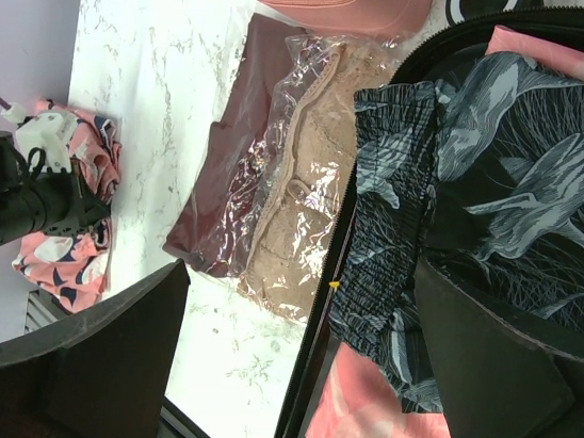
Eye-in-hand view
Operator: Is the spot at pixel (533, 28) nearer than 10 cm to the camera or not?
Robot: no
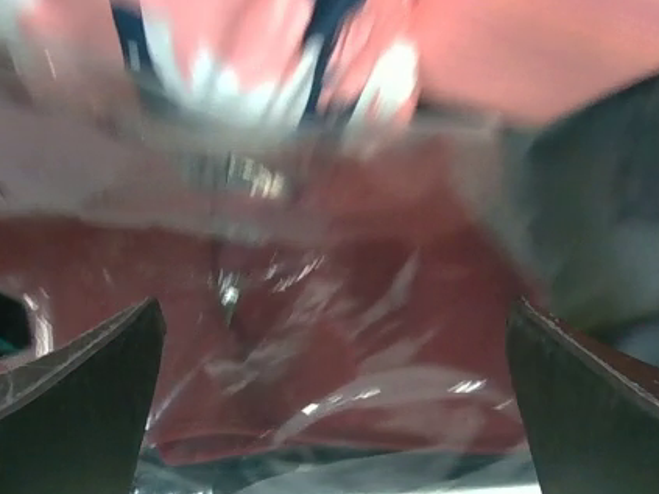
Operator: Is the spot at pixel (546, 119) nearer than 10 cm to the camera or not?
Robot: no
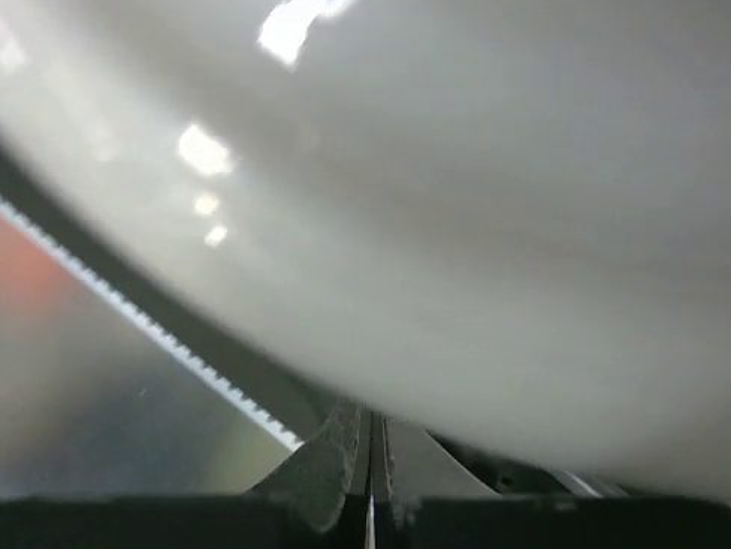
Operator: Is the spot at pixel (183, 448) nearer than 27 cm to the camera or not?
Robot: no
